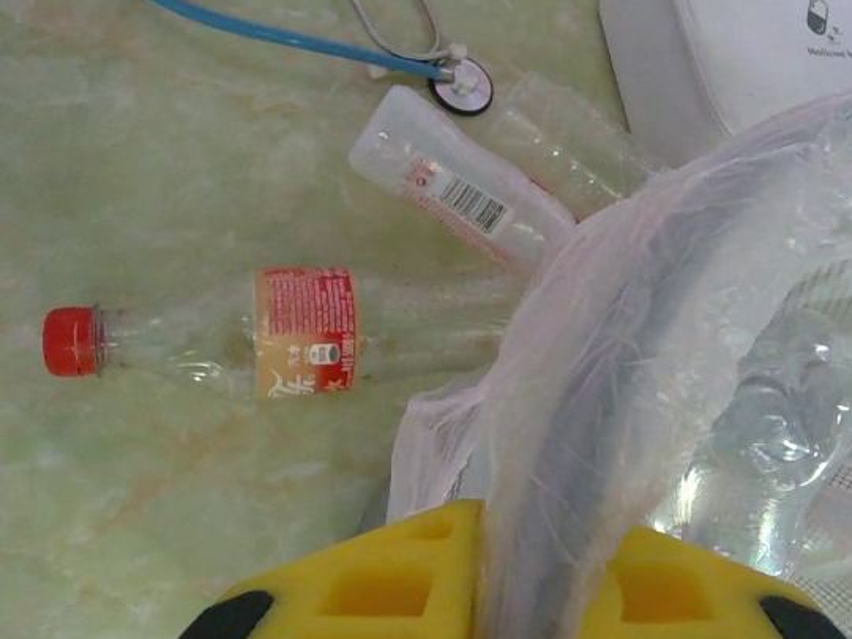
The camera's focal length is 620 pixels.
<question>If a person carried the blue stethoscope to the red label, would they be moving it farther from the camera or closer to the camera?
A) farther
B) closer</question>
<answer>B</answer>
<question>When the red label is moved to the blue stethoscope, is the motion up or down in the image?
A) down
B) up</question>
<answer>B</answer>
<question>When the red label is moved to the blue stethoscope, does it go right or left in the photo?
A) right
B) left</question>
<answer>A</answer>
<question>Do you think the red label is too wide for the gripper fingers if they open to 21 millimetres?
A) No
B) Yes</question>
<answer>B</answer>
